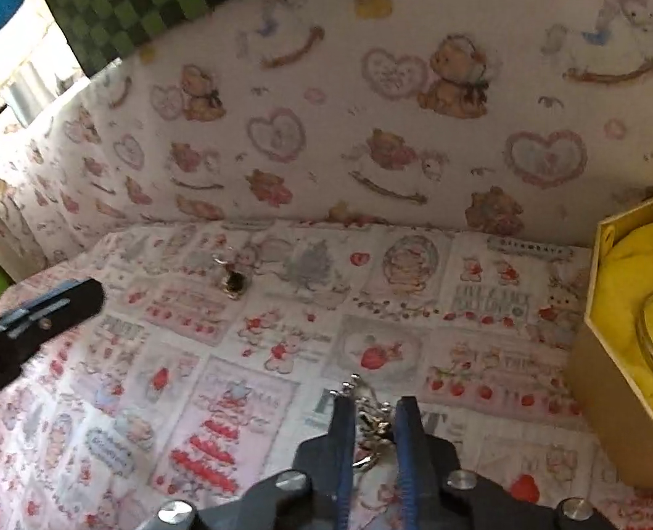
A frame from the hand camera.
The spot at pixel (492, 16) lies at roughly 10.4 centimetres from the camera.
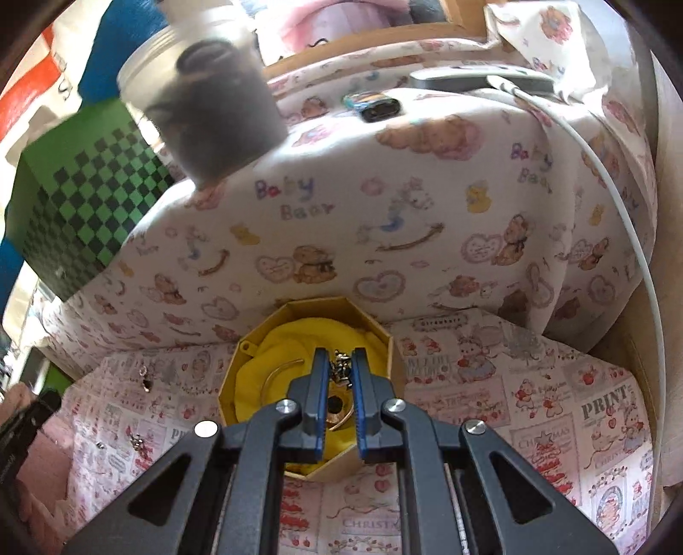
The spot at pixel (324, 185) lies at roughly 11.6 centimetres from the camera.
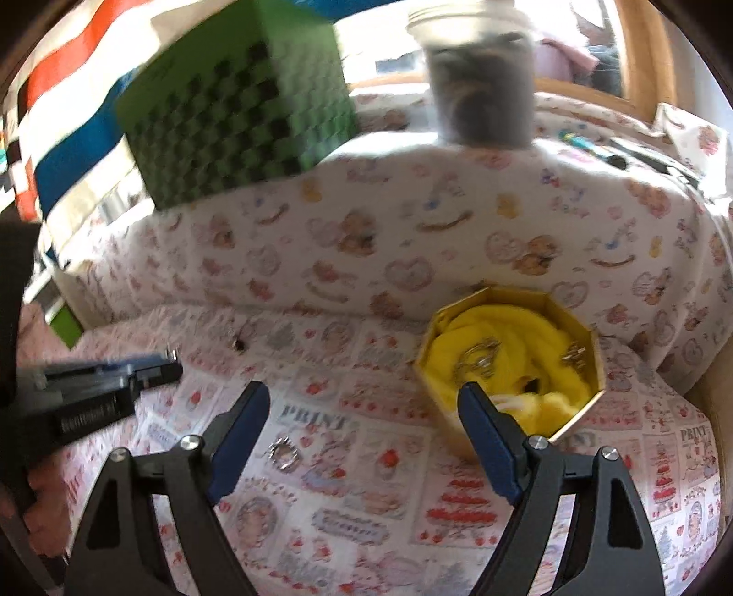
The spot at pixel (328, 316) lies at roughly 26.1 centimetres from the camera.
